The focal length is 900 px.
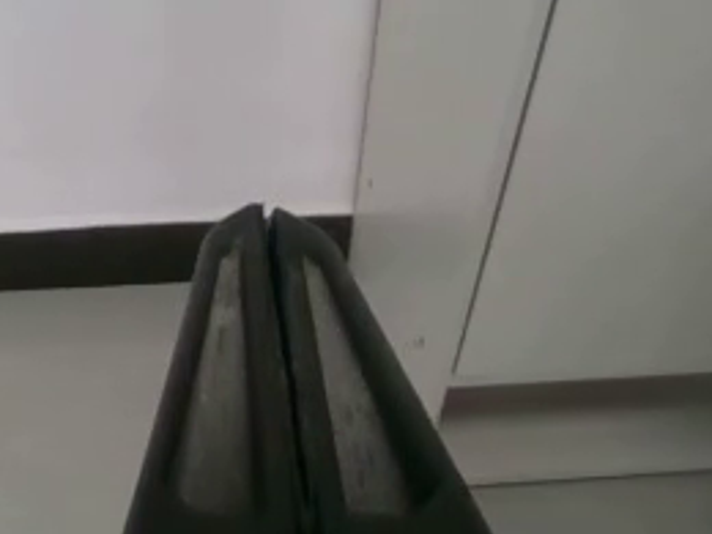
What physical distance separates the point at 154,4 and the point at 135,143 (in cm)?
13.8

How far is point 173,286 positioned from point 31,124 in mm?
228

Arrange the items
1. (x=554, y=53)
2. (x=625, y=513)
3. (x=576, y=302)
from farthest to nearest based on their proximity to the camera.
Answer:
(x=625, y=513), (x=576, y=302), (x=554, y=53)

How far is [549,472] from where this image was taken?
827 millimetres

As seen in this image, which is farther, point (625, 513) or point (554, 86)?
point (625, 513)

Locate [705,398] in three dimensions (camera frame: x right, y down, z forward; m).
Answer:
(0.319, 0.124, 0.904)

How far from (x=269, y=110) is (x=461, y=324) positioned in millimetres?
299

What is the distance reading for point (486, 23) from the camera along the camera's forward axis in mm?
562

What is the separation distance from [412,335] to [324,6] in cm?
29.3

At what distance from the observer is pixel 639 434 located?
0.87 metres

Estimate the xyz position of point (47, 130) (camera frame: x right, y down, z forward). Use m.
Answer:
(-0.285, -0.127, 0.787)

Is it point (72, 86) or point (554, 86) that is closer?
point (554, 86)

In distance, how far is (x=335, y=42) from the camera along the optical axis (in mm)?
806

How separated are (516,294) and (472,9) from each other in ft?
0.64

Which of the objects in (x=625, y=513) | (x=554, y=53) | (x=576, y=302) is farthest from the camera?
(x=625, y=513)

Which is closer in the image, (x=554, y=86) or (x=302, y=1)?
(x=554, y=86)

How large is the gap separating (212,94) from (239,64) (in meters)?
0.04

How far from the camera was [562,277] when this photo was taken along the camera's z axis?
647mm

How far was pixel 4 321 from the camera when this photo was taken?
86.1 centimetres

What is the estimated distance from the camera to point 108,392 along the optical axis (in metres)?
0.82

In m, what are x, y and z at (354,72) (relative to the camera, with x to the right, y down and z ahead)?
(-0.006, -0.177, 0.831)

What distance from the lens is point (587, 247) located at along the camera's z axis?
2.080 ft

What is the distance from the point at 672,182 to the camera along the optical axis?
610 millimetres
